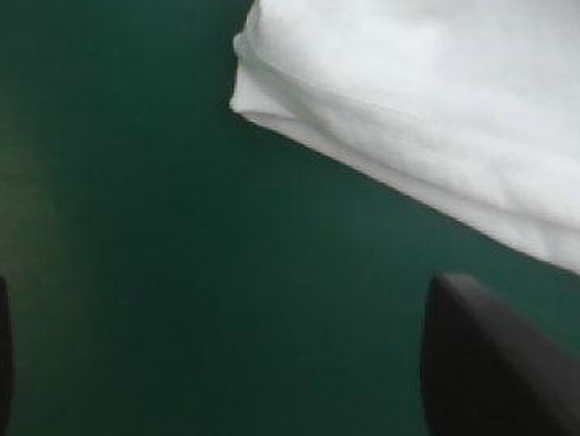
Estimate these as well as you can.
Find the depth of the spot at [322, 45]. The depth is 8.6 inches.
distance from camera to the spot at [197, 265]? It's roughly 9.4 inches from the lens.
Work out how far the spot at [122, 383] is from the camera's viewpoint. Depth: 9.7 inches.
Measure how far the spot at [122, 383] and the spot at [454, 244] are from each other. They're about 4.2 inches apart.
